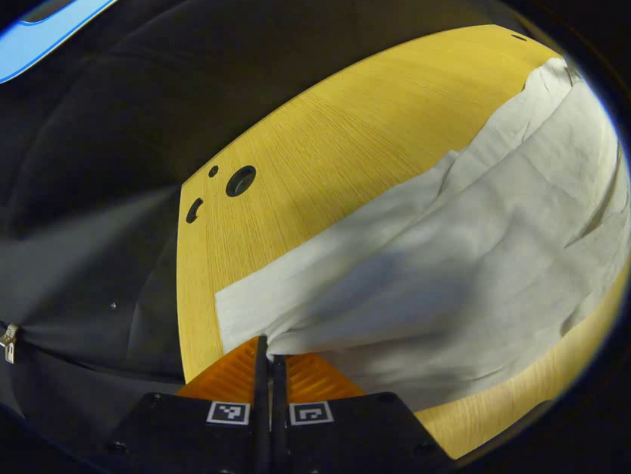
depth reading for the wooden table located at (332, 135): 0.276 m
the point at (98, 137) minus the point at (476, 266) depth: 0.099 m
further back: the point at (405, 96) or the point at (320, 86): The point at (320, 86)
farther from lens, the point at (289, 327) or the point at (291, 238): The point at (291, 238)
